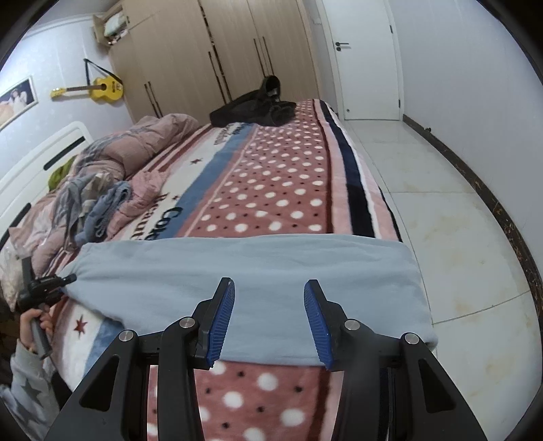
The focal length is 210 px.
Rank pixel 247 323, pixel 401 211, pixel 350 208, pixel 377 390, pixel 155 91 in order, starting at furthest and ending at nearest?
pixel 155 91, pixel 401 211, pixel 350 208, pixel 247 323, pixel 377 390

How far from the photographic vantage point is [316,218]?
1.001 ft

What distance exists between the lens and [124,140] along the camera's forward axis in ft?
2.657

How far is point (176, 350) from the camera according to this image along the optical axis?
6.0 centimetres

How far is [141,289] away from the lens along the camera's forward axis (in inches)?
10.59

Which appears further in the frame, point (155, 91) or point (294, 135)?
point (155, 91)

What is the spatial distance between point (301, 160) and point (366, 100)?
7.567ft

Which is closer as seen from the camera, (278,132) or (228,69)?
(278,132)

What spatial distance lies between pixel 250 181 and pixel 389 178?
1.137m

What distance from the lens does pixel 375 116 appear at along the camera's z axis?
2.049 meters

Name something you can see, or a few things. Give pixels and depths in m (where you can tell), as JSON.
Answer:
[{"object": "headboard", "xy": [41, 159]}, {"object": "black garment", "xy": [255, 105], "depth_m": 0.785}, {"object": "white tile floor", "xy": [441, 210], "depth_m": 0.874}, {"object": "patterned bed blanket", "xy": [281, 183], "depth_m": 0.406}]

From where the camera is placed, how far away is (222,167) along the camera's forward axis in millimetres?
559

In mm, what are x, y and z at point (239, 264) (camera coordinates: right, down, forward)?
(-35, 42, 266)

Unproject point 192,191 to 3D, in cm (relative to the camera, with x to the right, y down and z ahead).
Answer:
(-18.6, -9.9, 49.5)

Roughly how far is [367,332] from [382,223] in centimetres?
25.6

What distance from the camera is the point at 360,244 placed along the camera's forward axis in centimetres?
24.9

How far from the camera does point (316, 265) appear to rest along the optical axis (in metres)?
0.236

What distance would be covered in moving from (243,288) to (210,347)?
0.168 meters
